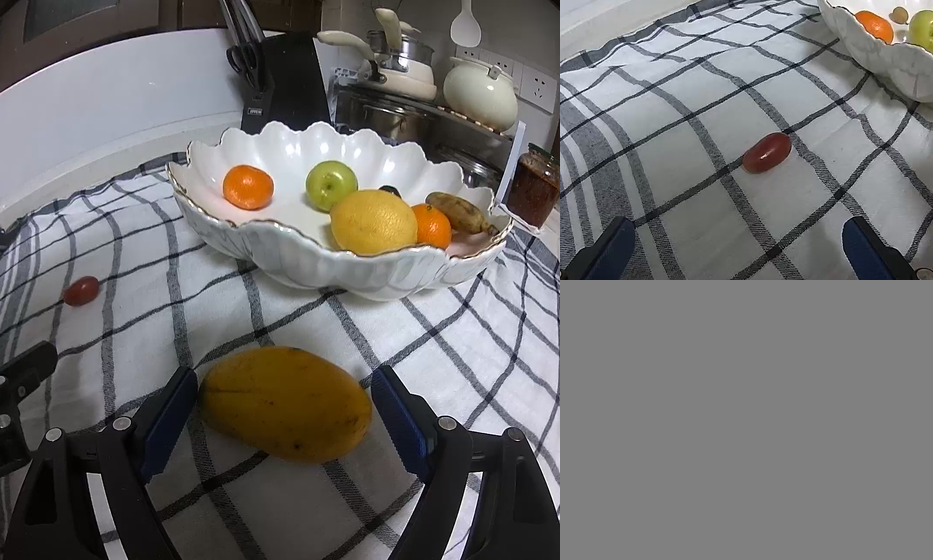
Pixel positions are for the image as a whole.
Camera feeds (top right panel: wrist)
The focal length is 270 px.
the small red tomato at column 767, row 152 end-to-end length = 3.5 cm
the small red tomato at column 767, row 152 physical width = 1.9 cm
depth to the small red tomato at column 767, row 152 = 16.5 cm
